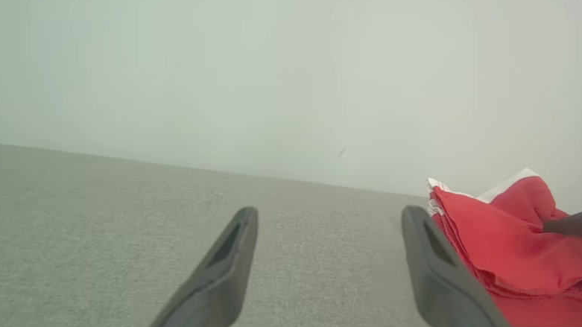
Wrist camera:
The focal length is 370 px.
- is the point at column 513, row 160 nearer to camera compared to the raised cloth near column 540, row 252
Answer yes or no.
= no
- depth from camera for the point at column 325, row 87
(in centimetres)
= 64.0
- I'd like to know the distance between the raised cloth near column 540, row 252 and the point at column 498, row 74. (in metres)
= 0.483
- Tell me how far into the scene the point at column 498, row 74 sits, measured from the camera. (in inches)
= 26.5
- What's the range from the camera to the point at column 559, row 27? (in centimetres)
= 65.6
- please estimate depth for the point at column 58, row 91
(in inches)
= 23.2
